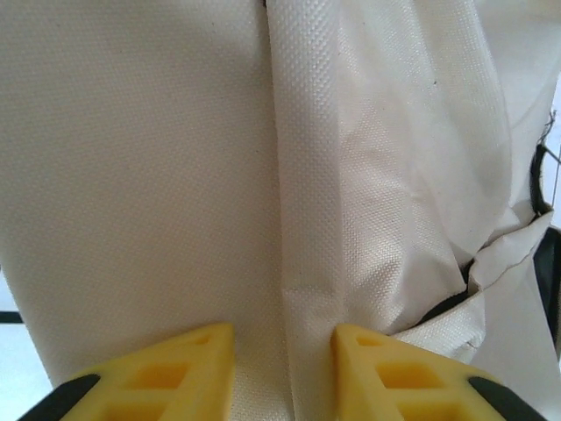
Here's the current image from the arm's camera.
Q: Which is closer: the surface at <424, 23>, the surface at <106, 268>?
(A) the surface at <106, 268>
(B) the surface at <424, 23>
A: (A) the surface at <106, 268>
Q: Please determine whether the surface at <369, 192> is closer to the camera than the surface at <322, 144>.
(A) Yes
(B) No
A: (B) No
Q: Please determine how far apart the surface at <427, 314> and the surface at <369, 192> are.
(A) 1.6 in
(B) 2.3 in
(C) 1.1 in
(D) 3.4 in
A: (B) 2.3 in
